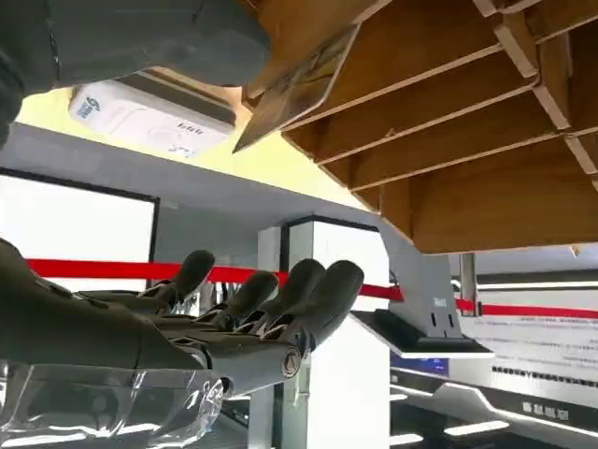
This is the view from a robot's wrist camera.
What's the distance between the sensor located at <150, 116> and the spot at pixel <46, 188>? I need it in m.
My estimate is 3.284 m.

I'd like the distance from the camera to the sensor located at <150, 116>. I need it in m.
Depth: 0.315 m.

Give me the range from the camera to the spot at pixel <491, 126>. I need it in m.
I'd estimate 0.169 m.

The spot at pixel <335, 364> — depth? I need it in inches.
Maybe 139.6 in.

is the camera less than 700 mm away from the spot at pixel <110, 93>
yep

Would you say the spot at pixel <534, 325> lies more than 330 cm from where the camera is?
yep

